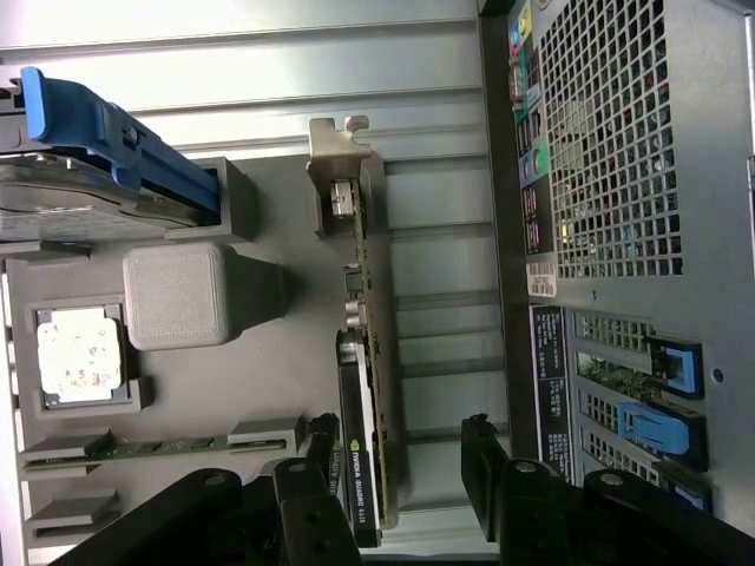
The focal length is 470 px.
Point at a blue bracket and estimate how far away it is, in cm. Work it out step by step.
Pixel: (643, 425)
Endpoints: (618, 416), (689, 440)
Size in the image = sqrt((689 - 618)^2 + (440 - 416)^2) = 75 px
Actual size: about 2.2 cm
Depth = focal length * actual size / size in the image = 470 * 2.2 / 75 = 13.8 cm
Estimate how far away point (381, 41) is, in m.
0.27
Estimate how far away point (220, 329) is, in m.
0.13
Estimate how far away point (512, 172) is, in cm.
25.4
